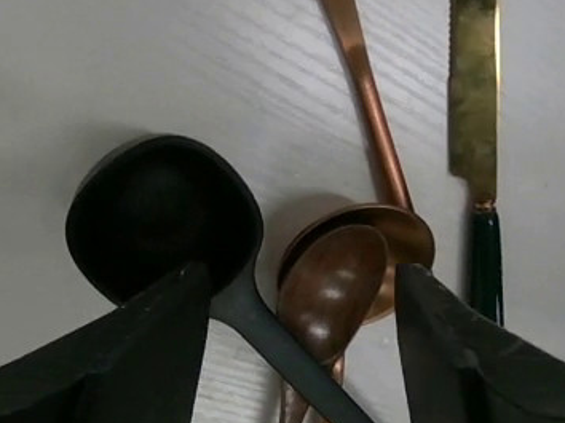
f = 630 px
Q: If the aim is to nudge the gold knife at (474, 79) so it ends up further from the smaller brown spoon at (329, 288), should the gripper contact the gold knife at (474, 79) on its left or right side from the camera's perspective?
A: Left
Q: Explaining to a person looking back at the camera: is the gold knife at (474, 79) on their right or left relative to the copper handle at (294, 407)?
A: Left
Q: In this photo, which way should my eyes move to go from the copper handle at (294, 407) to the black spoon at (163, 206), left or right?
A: Left
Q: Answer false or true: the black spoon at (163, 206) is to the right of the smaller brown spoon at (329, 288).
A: False
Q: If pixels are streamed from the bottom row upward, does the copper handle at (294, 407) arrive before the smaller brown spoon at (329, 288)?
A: Yes
